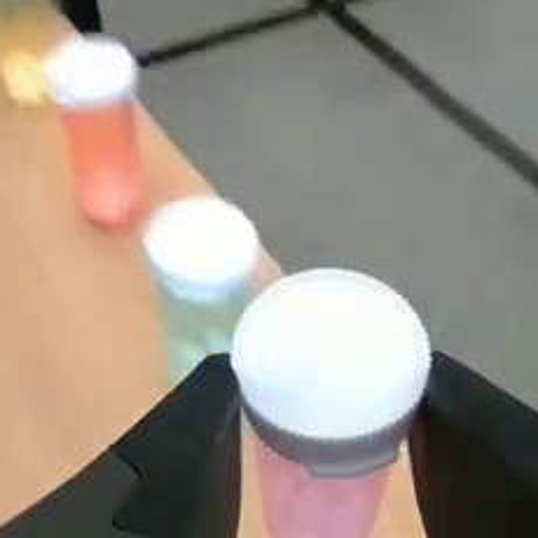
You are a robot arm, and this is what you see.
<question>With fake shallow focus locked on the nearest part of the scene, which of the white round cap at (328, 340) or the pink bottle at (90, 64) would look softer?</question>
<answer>the pink bottle</answer>
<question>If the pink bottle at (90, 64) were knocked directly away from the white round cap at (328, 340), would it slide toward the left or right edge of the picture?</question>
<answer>left</answer>
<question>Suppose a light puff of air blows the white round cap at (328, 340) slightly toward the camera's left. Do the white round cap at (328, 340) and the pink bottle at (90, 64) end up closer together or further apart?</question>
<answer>closer together</answer>
